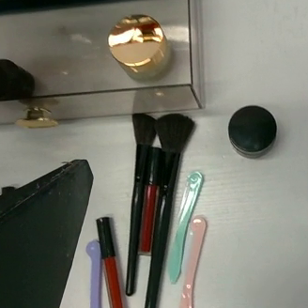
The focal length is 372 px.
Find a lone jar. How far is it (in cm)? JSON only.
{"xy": [253, 129], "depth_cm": 34.4}
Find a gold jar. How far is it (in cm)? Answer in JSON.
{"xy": [138, 43], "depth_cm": 36.0}
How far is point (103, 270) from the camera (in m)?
0.352
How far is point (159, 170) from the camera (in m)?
0.370
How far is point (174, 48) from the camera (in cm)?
41.3
